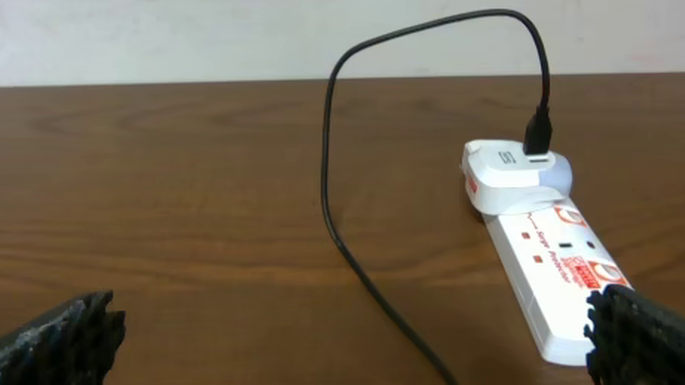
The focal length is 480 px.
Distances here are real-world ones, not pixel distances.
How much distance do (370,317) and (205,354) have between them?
0.324ft

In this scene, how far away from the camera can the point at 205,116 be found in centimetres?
52.8

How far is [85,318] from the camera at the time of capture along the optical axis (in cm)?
8.9

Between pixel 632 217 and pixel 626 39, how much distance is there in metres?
0.317

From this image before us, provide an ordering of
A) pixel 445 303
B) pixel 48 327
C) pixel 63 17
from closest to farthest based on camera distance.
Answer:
1. pixel 48 327
2. pixel 445 303
3. pixel 63 17

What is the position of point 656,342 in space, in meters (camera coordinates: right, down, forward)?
(0.049, 0.023, 0.076)

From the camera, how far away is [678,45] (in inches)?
23.01

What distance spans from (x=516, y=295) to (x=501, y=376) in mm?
61

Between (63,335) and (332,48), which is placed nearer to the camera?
(63,335)

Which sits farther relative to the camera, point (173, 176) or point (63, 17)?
point (63, 17)

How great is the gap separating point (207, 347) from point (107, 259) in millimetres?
118

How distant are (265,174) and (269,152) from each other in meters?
0.039

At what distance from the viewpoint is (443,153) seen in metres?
0.448

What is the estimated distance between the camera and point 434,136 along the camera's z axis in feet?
1.558

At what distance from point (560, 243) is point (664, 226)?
114 millimetres

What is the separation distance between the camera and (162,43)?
578mm

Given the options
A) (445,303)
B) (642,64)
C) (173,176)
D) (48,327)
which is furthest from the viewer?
(642,64)

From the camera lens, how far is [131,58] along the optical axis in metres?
0.589

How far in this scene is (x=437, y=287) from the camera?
12.47 inches

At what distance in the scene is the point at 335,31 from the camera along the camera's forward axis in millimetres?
572

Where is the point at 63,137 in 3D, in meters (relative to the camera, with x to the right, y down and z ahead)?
(-0.294, -0.058, 0.501)

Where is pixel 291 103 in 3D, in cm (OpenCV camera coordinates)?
(-5.8, -10.3, 54.9)

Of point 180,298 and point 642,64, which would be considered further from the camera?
point 642,64
